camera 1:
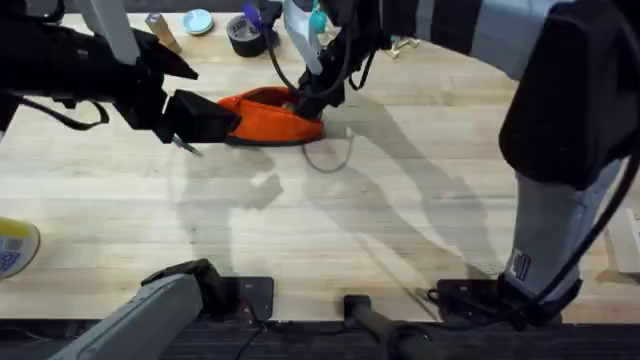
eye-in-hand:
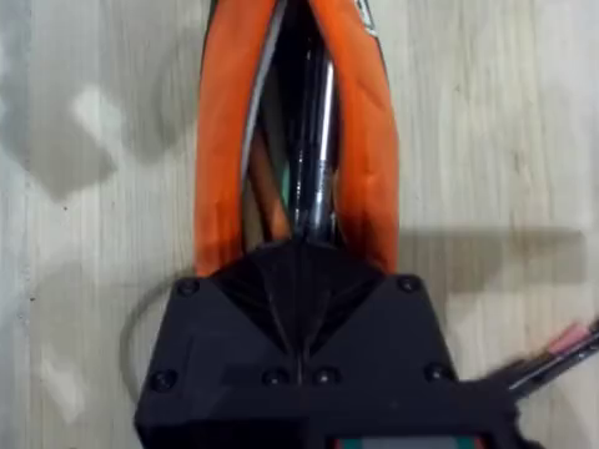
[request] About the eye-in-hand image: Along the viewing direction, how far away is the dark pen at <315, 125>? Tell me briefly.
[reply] Depth: 7.7 inches.
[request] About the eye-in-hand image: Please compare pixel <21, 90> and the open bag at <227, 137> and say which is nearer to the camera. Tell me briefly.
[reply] Going with the open bag at <227, 137>.
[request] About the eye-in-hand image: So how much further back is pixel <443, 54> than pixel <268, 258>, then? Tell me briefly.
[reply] 2.9 inches farther.
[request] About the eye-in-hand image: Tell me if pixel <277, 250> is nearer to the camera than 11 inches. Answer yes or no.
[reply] Yes.
